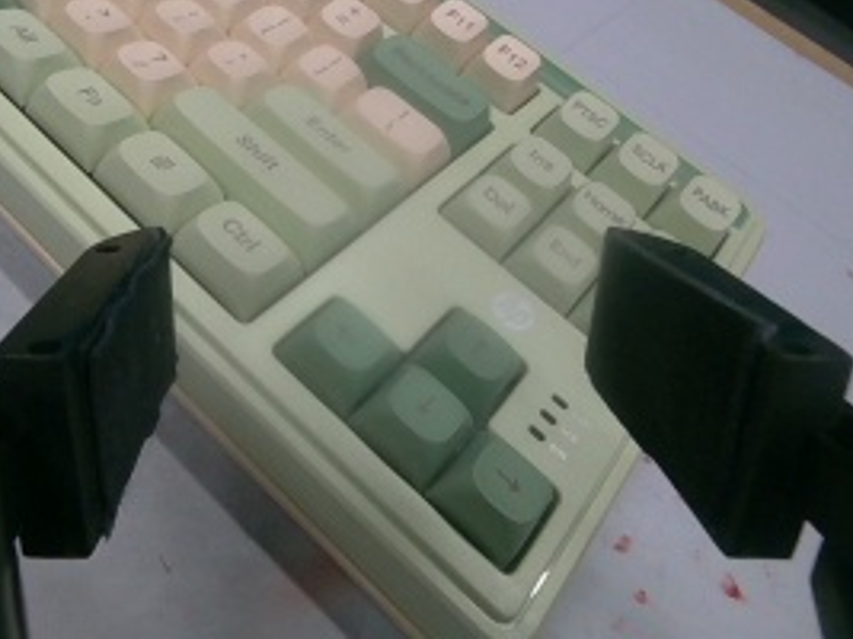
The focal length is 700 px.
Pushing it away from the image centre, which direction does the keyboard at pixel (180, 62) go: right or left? left
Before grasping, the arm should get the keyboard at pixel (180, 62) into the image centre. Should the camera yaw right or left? left
